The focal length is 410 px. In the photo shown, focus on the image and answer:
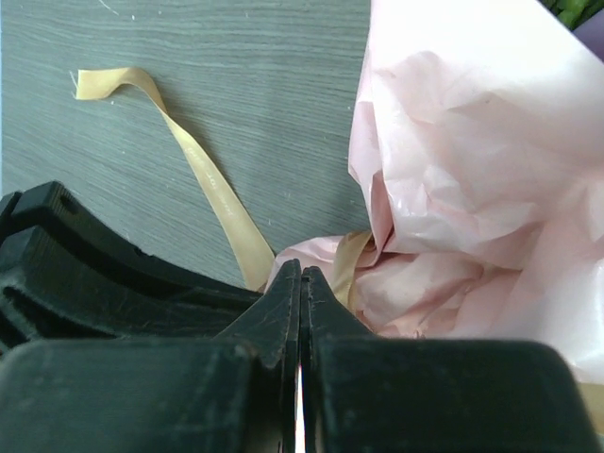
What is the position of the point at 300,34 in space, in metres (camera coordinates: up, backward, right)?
(0.108, -0.228, -0.001)

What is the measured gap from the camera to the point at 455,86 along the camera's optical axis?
11.3cm

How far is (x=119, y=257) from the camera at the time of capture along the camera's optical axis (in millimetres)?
146

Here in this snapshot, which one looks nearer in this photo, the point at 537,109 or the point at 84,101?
the point at 537,109

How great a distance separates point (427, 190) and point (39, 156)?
47.9 centimetres

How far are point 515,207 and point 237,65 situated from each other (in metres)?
0.200

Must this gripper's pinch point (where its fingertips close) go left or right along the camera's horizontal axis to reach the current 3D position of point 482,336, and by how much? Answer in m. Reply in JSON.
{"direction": "right", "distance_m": 0.058}

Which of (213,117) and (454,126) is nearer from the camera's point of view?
(454,126)

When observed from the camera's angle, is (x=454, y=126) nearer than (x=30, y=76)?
Yes

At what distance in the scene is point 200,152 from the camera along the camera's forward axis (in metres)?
0.279

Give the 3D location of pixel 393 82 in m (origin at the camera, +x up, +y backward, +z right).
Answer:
(0.045, -0.126, 0.028)

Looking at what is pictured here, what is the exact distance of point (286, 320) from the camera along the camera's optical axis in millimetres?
92

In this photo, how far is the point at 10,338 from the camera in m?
0.106

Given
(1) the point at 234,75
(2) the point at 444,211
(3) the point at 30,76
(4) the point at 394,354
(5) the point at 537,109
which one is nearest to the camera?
(4) the point at 394,354

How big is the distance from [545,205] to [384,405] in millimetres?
110

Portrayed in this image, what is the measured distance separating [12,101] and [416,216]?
55.1cm

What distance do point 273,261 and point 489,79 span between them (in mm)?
170

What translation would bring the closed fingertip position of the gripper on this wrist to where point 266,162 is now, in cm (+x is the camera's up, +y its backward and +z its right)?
(5.7, -10.5, -2.2)

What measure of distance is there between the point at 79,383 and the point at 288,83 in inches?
8.93

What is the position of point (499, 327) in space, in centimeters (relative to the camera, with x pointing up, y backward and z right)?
(-3.1, -12.2, 6.0)

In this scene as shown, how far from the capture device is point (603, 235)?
104 mm

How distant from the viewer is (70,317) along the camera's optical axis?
0.111m

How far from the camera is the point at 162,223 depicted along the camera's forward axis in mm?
328

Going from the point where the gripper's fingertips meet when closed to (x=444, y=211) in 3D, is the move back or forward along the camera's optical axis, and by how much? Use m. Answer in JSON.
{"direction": "back", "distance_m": 0.021}

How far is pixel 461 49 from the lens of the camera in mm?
108

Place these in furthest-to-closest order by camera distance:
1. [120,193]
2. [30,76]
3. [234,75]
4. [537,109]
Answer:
[30,76]
[120,193]
[234,75]
[537,109]

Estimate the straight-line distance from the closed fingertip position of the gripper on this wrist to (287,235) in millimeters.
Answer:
101
